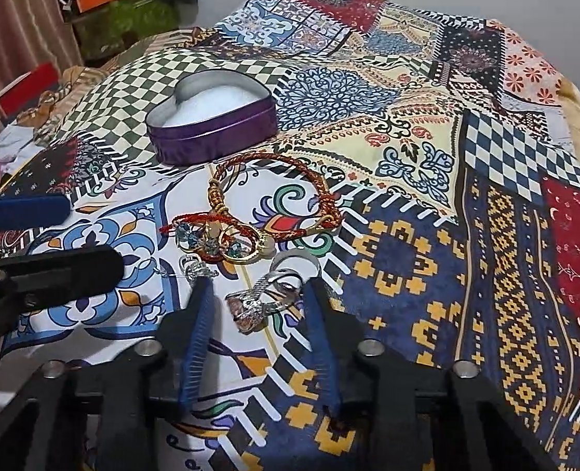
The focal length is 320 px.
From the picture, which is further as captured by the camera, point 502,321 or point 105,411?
point 502,321

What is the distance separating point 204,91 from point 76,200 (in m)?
0.152

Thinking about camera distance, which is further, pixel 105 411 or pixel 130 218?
pixel 130 218

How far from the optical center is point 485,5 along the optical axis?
873mm

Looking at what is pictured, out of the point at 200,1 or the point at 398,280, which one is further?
the point at 200,1

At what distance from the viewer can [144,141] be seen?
254mm

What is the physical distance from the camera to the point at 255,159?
0.185 m

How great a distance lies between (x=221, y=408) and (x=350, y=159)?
0.148m

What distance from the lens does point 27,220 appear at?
12.4 centimetres

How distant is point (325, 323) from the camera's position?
3.71 inches

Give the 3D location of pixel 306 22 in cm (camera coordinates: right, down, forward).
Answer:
(4.1, -39.1, 50.1)

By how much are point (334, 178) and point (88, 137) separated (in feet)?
0.730

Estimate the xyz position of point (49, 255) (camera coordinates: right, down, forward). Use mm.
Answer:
(-76, 8, 81)

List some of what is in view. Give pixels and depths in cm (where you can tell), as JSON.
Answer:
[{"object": "patchwork bedspread", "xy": [498, 229], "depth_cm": 18.1}, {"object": "beaded red thread band", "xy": [213, 234]}]

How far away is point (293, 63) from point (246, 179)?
0.272 m

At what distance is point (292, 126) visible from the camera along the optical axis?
0.252 m

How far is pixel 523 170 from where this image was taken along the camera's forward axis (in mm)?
218

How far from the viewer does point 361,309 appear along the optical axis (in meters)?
0.122
